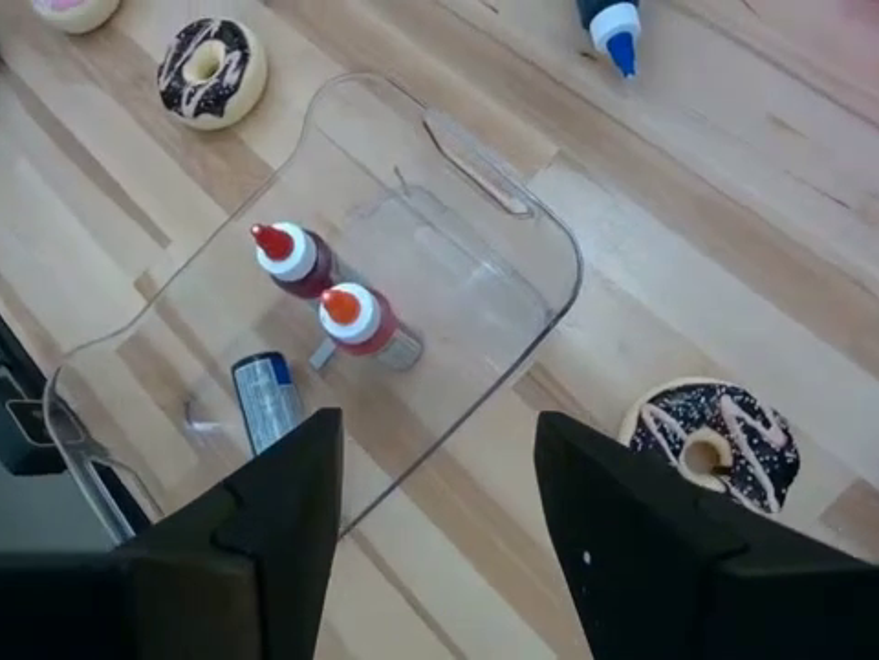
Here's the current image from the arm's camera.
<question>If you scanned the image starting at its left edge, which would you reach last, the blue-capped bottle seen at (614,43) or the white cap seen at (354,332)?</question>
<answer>The blue-capped bottle</answer>
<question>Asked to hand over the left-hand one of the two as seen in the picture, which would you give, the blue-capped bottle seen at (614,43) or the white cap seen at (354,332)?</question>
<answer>The white cap</answer>
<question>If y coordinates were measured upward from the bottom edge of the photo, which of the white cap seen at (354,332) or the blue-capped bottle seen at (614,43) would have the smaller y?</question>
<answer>The white cap</answer>
